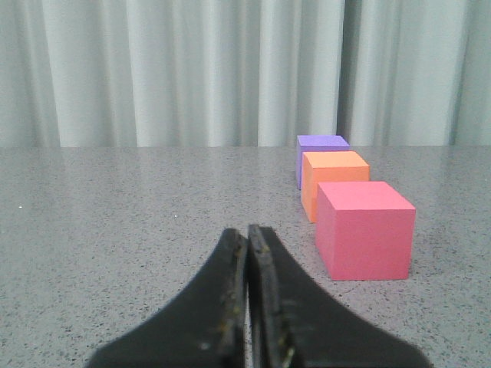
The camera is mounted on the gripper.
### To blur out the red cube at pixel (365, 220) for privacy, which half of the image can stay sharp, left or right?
left

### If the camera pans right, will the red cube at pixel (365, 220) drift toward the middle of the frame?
yes

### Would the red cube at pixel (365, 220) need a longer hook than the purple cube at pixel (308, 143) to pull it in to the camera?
no

